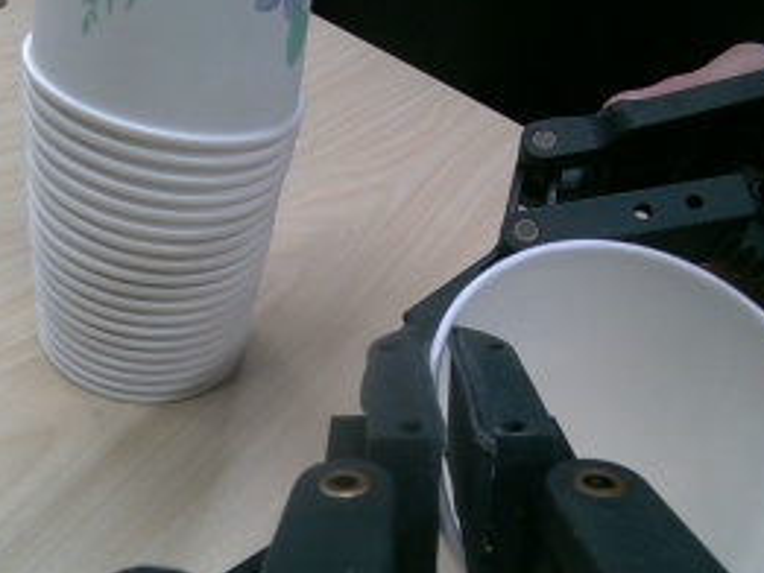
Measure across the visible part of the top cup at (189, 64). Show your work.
Physical size ≈ 6.2 cm
Opposite edges: (36, 64), (302, 64)
Size in the image = 302 − 36 = 266 px
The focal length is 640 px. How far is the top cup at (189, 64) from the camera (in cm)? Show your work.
Distance = focal length × physical size / size in the image = 640 × 6.2 / 266 = 14.9 cm
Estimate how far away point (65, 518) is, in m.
0.180
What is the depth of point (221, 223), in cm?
17.5
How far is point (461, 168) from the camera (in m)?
0.423
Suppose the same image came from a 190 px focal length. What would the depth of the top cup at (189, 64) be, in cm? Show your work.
Distance = focal length × physical size / size in the image = 190 × 6.2 / 266 = 4.4 cm
